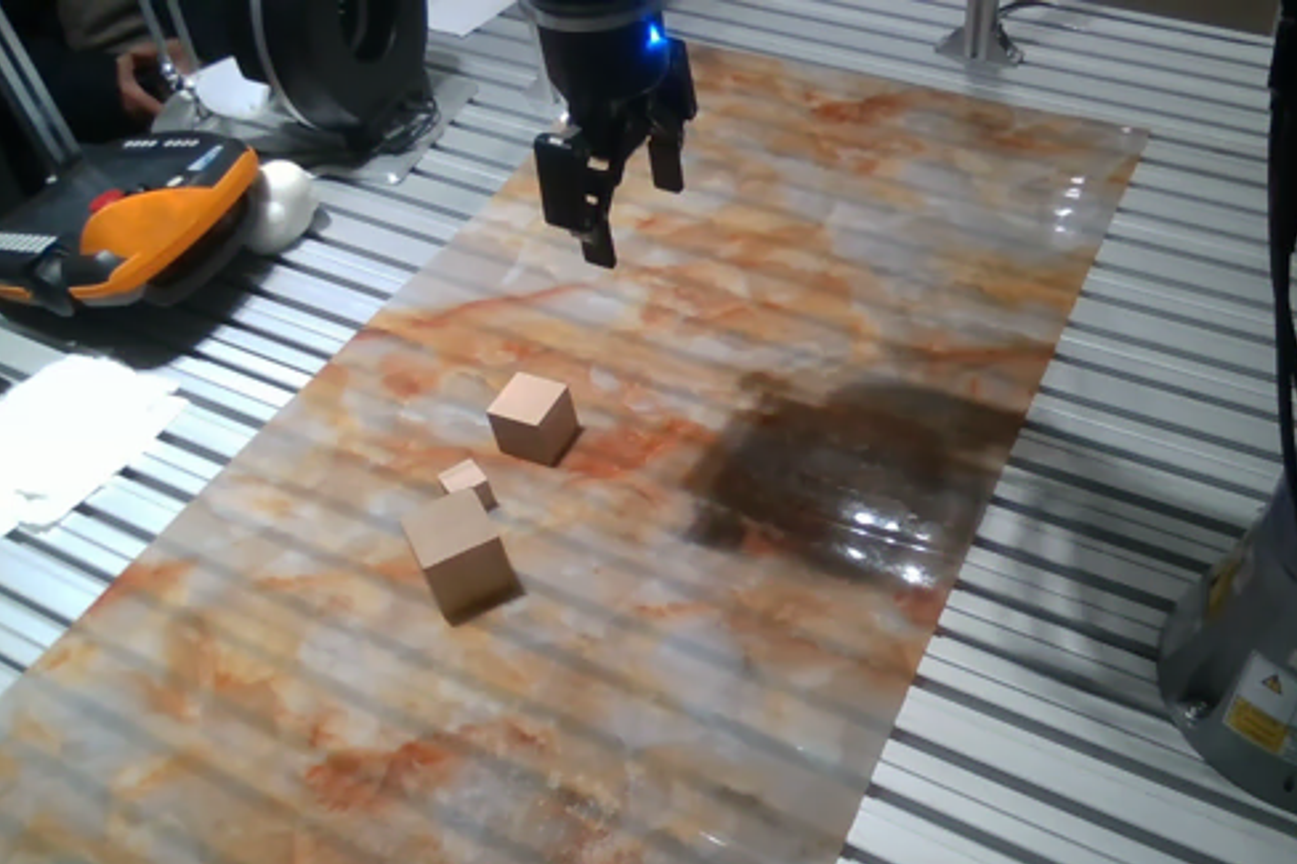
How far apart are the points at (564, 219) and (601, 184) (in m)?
0.032
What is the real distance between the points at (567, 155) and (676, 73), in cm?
12.3
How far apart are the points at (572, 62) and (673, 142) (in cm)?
13.1
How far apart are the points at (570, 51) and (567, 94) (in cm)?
3.0
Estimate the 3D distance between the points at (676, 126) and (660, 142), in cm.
2.0
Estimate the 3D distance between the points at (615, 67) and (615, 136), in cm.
5.3
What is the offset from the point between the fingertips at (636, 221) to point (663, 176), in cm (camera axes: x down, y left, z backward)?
-3.6, -1.6, -1.9
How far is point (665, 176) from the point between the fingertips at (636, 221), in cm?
4.4
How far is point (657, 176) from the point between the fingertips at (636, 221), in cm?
4.4
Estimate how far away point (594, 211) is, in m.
0.766
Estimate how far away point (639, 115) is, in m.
0.776
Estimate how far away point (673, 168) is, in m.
0.846
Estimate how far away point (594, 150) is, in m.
0.764
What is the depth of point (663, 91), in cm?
82.9
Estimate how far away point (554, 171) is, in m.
0.740
